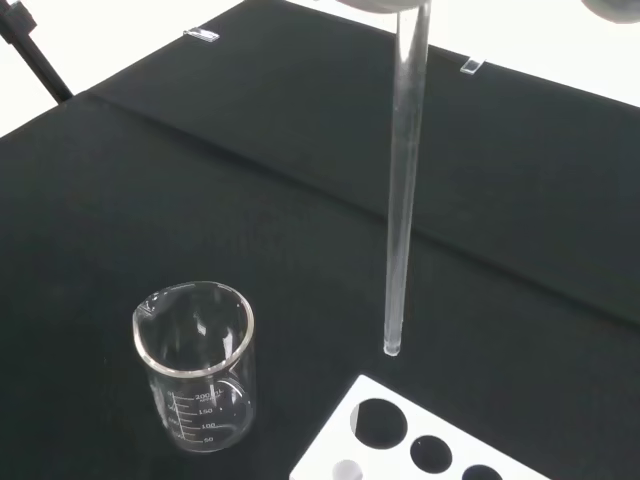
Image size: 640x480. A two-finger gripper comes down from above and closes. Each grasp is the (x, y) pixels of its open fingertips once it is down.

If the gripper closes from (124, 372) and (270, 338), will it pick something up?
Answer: Yes

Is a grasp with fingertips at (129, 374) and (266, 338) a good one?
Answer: Yes

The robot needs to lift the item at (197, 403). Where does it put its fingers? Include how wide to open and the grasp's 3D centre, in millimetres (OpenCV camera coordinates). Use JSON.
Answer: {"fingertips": [[123, 371], [271, 338]], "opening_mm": 90, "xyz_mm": [-76, 70, 378]}

